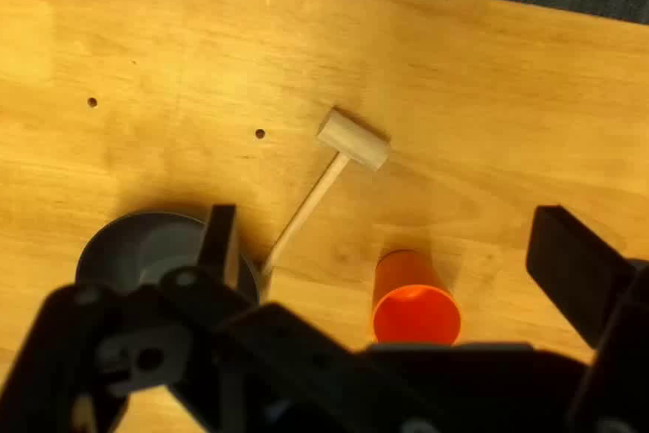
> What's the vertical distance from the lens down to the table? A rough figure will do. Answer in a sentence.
The camera is at 49 cm.
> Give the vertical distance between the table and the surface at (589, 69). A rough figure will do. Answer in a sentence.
It's 0 cm up.
